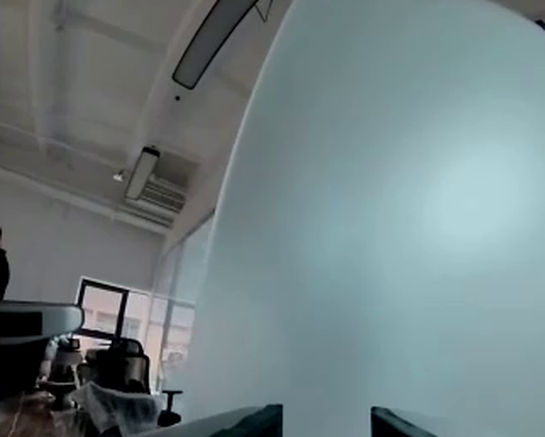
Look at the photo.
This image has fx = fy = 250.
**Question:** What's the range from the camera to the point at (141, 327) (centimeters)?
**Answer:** Maybe 419.6 centimeters.

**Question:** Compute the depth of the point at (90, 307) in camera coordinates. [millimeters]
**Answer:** Depth: 3980 millimeters.

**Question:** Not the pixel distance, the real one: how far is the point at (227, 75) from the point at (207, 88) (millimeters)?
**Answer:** Approximately 321 millimeters.

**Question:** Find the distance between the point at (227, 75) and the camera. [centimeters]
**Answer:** Close to 277.6 centimeters.

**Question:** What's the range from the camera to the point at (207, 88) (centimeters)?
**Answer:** It's about 296.4 centimeters away.

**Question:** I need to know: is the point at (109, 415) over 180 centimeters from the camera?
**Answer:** No.

